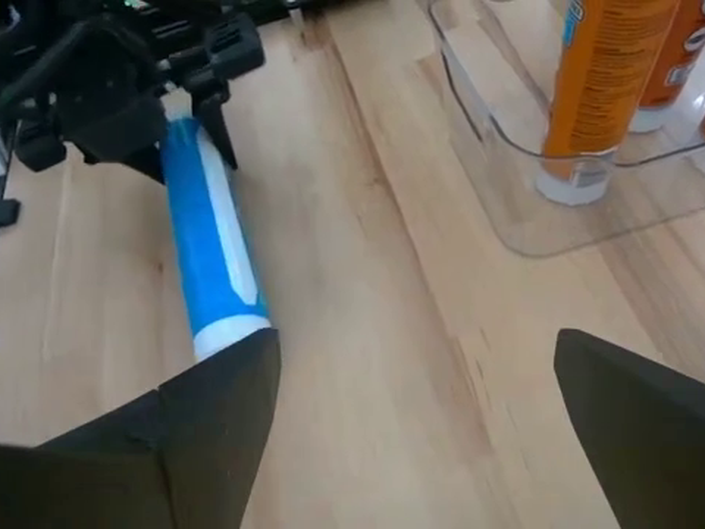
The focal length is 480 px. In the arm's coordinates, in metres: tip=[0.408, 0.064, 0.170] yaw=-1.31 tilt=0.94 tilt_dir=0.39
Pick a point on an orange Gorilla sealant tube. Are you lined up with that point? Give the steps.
Orange Gorilla sealant tube: at (613, 28)
Going straight down, the gripper lands at: (453, 476)
Gap right in the picture ≈ 0.093 m
Gap up in the picture ≈ 0.172 m
Picture right, in the arm's axes = (cos(yaw), sin(yaw)) = (cos(-1.31), sin(-1.31)) = (0.258, -0.966)
Picture up, in the arm's axes = (-sin(yaw), cos(yaw)) = (0.966, 0.258)
Move = gap right × picture right + gap up × picture up = 0.093 × (0.258, -0.966) + 0.172 × (0.966, 0.258) = (0.190, -0.045) m
New position = tip + move = (0.408, 0.064) + (0.190, -0.045) = (0.598, 0.019) m
Length of the move = √(0.190² + (-0.045)²) = 0.195 m
Lined up (within 0.02 m)? 0.195 ≥ 0.02, so no
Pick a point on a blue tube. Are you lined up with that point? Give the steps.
Blue tube: at (228, 313)
Going straight down, the gripper lands at: (453, 476)
Gap right in the picture ≈ -0.112 m
Gap up in the picture ≈ 0.073 m
Picture right, in the arm's axes = (cos(yaw), sin(yaw)) = (cos(-1.31), sin(-1.31)) = (0.258, -0.966)
Picture up, in the arm's axes = (-sin(yaw), cos(yaw)) = (0.966, 0.258)
Move = gap right × picture right + gap up × picture up = -0.112 × (0.258, -0.966) + 0.073 × (0.966, 0.258) = (0.042, 0.127) m
New position = tip + move = (0.408, 0.064) + (0.042, 0.127) = (0.450, 0.191) m
Length of the move = √(0.042² + 0.127²) = 0.134 m
Lined up (within 0.02 m)? 0.134 ≥ 0.02, so no
